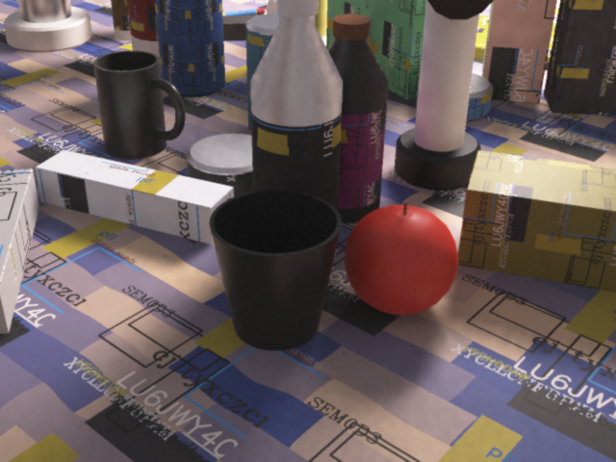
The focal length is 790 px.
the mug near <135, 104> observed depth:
79 centimetres.
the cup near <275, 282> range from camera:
52 centimetres.
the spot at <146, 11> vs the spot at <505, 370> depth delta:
46 centimetres.
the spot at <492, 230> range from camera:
63 centimetres.
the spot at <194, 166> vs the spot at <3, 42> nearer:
The spot at <194, 166>.
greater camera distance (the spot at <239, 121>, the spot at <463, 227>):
The spot at <239, 121>.
